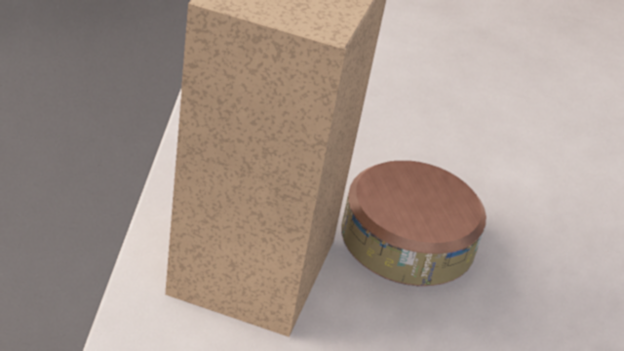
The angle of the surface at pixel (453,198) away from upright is 90 degrees.
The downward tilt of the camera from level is 38 degrees.
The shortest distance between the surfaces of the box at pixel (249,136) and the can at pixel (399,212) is 0.5 cm.
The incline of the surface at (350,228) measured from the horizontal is 90 degrees.
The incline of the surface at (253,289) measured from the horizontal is 90 degrees.
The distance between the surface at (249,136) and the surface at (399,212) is 14.6 cm.
